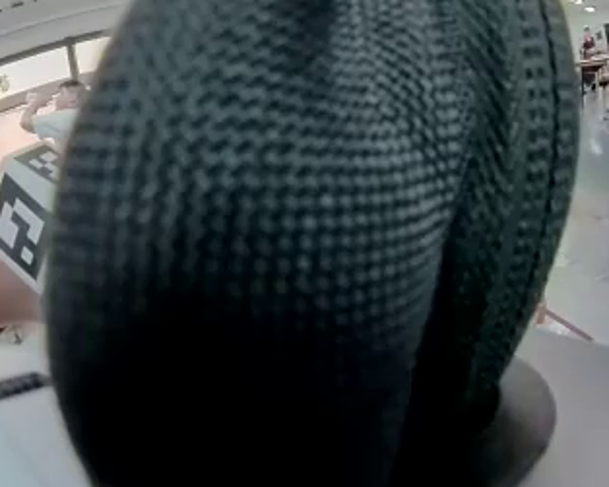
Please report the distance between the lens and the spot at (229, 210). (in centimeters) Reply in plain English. Around 6.2 cm.
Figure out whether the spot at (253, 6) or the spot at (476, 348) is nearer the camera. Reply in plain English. I'd say the spot at (253, 6).
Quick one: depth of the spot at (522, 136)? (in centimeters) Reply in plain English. About 6.4 cm from the camera.
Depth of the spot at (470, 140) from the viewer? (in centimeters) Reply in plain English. I'd say 7.2 cm.
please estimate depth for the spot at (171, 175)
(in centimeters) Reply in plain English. It's roughly 5.9 cm from the lens.
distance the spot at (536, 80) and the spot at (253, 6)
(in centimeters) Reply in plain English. I'd say 7.9 cm.
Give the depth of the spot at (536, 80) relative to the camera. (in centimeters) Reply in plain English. It's roughly 5.7 cm from the lens.
